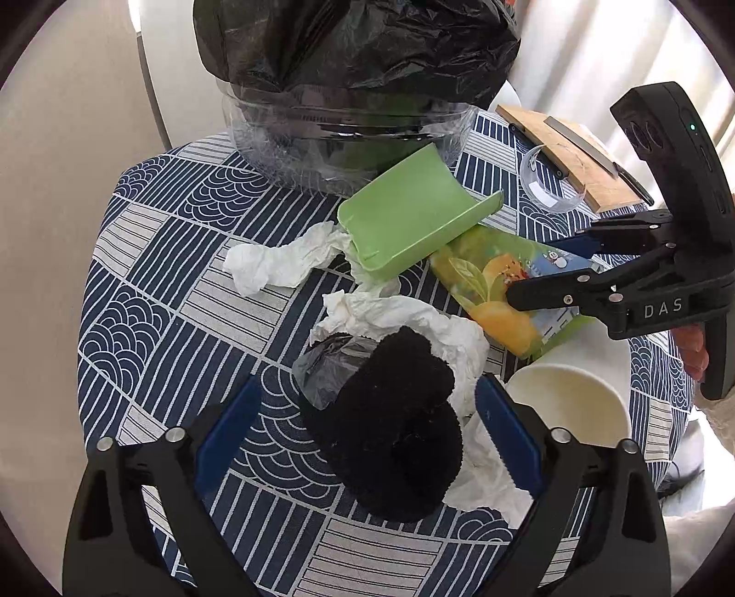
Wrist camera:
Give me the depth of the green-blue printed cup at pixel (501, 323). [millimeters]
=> 149mm
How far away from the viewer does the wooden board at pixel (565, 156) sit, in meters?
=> 0.320m
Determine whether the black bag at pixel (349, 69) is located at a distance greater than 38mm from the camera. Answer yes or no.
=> yes
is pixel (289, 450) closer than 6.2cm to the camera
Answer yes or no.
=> no
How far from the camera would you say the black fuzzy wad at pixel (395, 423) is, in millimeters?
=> 75mm
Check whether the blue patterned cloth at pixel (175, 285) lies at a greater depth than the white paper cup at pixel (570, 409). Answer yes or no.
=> yes
